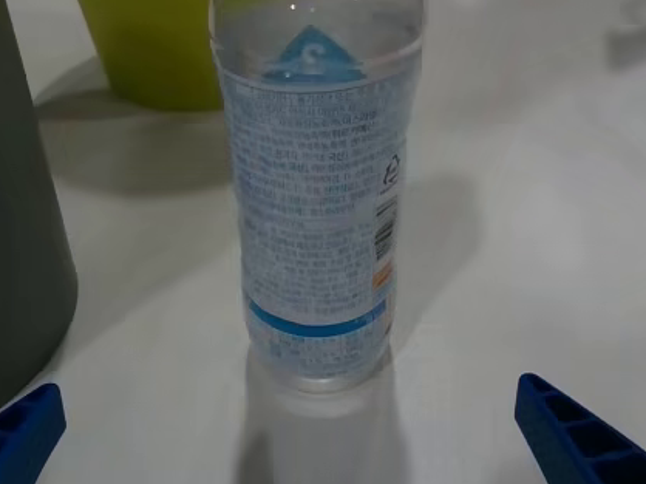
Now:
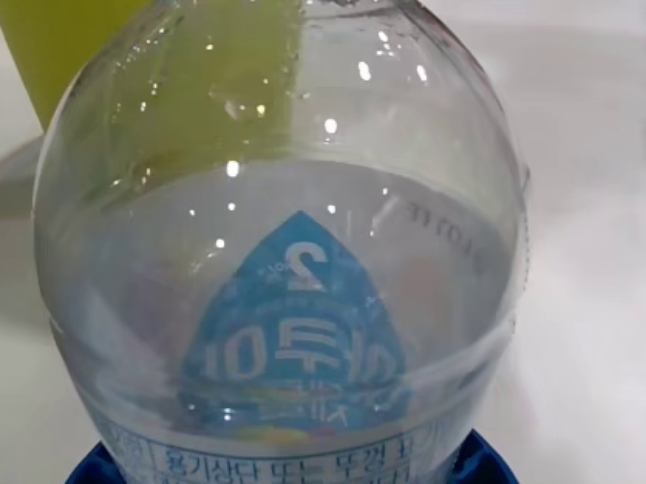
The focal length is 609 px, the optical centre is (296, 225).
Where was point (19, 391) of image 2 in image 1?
[103, 232]
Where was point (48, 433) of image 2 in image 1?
[130, 256]
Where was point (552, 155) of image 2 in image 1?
[525, 59]
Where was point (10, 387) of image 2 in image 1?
[95, 229]
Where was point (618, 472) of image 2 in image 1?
[557, 265]
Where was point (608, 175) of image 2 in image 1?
[571, 73]
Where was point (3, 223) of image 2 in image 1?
[70, 123]
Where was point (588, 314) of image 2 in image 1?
[544, 170]
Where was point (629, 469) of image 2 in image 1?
[565, 264]
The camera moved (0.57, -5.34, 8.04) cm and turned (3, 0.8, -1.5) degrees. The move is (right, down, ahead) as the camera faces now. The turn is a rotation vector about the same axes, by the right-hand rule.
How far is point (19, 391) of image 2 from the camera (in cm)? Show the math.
Same point in image 1: (103, 232)
Lens distortion: small
Corrected for the turn = (103, 232) rotated by (-3, -0.8, 1.5) degrees = (93, 259)
Disparity in y = 259 − 391 = -132 px
Pixels from centre = 259 − 225 = 34 px
Depth = (focal length × move down − pixels from centre × move ahead) / disparity = (609 × (-5.34) − 34 × 8.04) / (-132) = (-3252.06 − 273.36) / (-132) = -3525.42 / (-132) = 26.7 cm
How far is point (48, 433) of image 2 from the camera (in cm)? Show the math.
Same point in image 1: (130, 256)
Lens distortion: small
Corrected for the turn = (130, 256) rotated by (-3, -0.8, 1.5) degrees = (119, 284)
Disparity in y = 284 − 433 = -149 px
Pixels from centre = 284 − 225 = 59 px
Depth = (focal length × move down − pixels from centre × move ahead) / disparity = (609 × (-5.34) − 59 × 8.04) / (-149) = (-3252.06 − 474.36) / (-149) = -3726.42 / (-149) = 25.0 cm
